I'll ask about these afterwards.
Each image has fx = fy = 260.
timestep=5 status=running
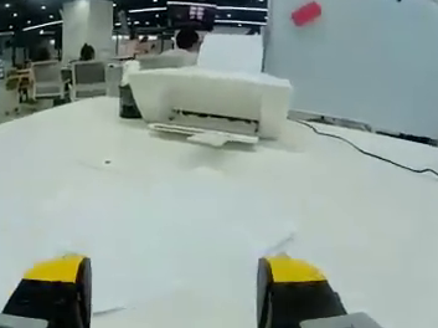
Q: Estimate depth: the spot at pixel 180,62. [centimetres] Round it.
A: 223 centimeters
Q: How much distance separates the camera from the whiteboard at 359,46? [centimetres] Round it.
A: 80 centimeters
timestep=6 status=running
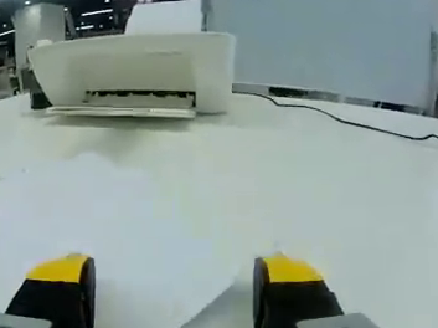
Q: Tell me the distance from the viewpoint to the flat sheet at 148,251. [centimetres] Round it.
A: 14 centimeters
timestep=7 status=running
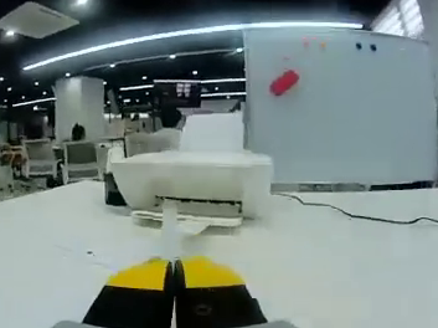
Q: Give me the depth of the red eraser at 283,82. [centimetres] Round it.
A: 92 centimeters
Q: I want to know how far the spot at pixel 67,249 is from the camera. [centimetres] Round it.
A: 43 centimeters
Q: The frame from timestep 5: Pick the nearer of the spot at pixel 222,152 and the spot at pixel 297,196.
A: the spot at pixel 297,196
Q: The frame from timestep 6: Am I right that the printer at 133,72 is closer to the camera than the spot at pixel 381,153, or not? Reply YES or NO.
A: NO
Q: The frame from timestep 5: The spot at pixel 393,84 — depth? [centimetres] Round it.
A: 83 centimeters
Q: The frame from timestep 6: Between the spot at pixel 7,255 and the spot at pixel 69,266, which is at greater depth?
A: the spot at pixel 7,255
